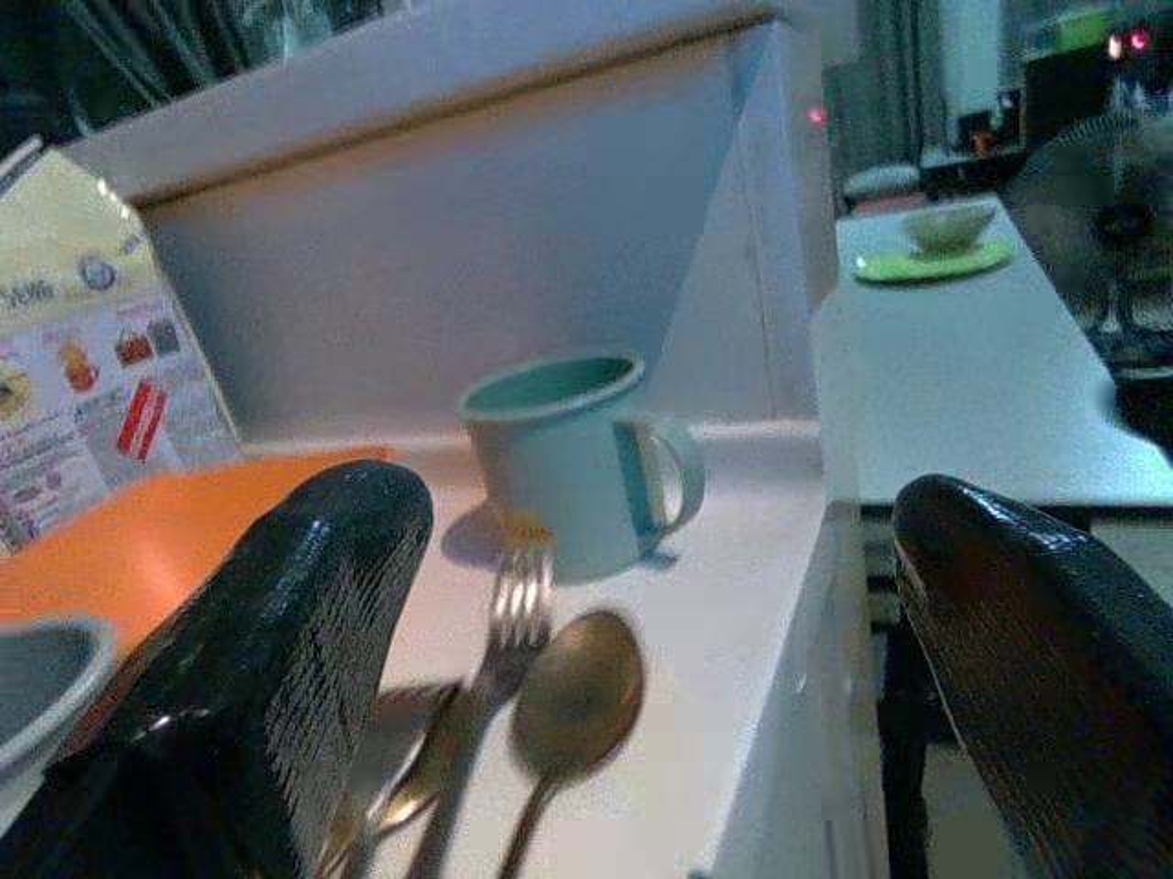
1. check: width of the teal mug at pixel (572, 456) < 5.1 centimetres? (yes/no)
no
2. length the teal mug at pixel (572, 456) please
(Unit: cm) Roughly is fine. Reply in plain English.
The true length of the teal mug at pixel (572, 456), not its pixel size, is 11 centimetres.
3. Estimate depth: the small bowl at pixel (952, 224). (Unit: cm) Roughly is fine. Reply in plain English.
The depth of the small bowl at pixel (952, 224) is 108 centimetres.
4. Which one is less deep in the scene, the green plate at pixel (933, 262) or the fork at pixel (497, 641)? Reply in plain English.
For the green plate at pixel (933, 262) versus the fork at pixel (497, 641), closer to the camera is the fork.
